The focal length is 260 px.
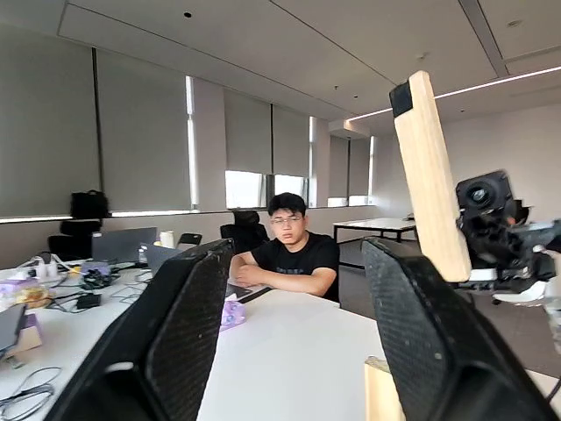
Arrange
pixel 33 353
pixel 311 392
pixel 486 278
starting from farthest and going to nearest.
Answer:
pixel 33 353 → pixel 311 392 → pixel 486 278

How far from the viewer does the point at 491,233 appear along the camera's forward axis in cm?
23.3

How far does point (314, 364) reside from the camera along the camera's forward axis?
0.64 m

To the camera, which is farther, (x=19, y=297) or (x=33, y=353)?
(x=19, y=297)

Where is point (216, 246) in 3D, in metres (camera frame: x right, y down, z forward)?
(-0.025, 0.006, 0.090)

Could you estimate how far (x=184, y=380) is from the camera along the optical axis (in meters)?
0.06

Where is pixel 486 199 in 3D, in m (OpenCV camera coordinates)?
(0.174, -0.025, 0.237)

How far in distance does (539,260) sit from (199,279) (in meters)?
0.31

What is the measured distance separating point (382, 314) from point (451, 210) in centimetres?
19.5

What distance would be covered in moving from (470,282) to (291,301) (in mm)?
826

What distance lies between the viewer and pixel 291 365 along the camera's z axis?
63.3 cm

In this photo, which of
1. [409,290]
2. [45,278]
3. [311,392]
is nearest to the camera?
[409,290]

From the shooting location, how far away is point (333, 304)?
982 millimetres

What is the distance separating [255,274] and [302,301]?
0.876 ft

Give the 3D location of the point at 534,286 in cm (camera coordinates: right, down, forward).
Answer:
(23.1, 5.5, 25.1)

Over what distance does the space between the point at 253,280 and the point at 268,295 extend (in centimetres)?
12.6

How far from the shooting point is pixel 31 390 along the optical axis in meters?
0.54

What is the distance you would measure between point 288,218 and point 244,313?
457 millimetres

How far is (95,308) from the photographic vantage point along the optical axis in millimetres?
968

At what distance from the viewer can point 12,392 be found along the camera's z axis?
53.0cm

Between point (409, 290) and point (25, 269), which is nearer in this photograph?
point (409, 290)

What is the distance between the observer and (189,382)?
66 mm

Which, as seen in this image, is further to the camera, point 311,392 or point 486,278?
point 311,392
